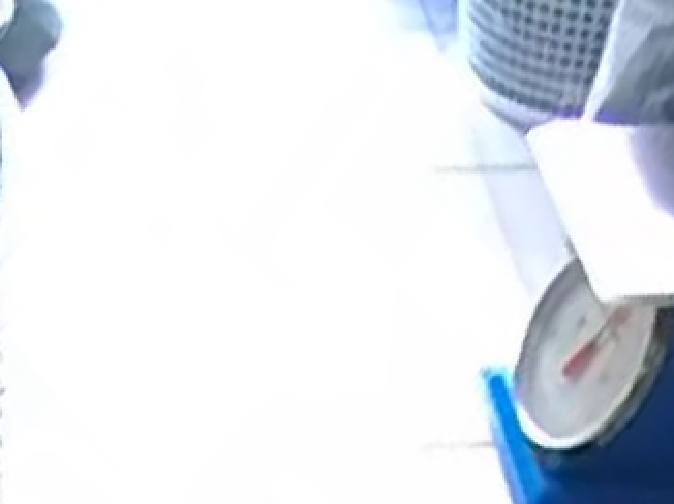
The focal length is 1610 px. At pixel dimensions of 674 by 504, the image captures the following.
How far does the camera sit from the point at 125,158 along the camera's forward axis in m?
2.476

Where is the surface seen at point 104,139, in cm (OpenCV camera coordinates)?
(-35.6, -17.2, 247.0)

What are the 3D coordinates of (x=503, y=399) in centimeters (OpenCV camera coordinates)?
(17.8, 15.8, 173.2)

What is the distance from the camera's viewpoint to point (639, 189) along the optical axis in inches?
65.57

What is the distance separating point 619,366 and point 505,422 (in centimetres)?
15.5

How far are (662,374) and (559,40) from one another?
1.962ft

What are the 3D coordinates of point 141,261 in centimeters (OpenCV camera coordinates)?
(-30.4, 1.4, 250.4)

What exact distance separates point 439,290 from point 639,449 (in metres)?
0.408

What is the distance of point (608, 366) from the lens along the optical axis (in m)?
1.644

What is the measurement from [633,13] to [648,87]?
81mm

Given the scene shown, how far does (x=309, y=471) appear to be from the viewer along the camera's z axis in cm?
197.3

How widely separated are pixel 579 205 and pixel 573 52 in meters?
0.513

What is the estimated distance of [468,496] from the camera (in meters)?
1.604

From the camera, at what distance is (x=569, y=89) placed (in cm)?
208.8

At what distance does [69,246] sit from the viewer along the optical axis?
2.534m

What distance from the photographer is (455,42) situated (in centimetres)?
236.7

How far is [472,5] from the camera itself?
2.166 m
